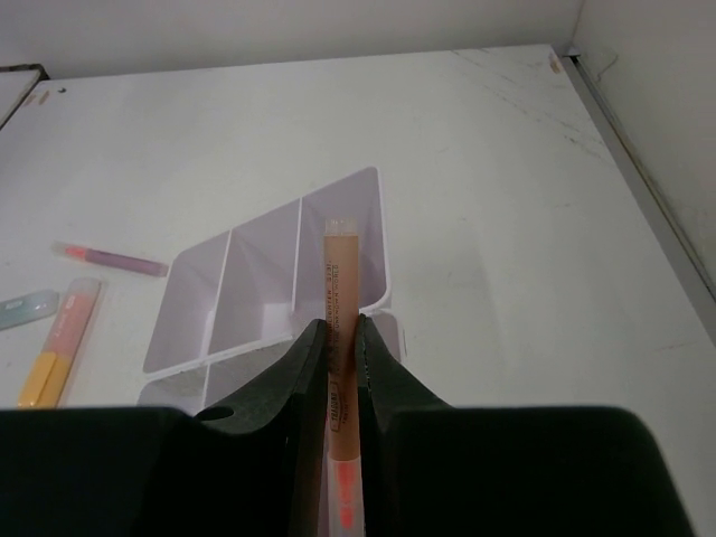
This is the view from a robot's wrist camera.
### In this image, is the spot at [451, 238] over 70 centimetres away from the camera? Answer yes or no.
no

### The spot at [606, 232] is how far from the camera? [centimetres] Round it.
38 centimetres

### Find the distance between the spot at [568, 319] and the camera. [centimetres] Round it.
33 centimetres

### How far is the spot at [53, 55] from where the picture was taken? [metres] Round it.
0.60 metres

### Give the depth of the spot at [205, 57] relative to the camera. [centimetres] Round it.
61 centimetres

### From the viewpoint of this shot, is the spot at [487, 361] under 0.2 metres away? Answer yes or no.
no

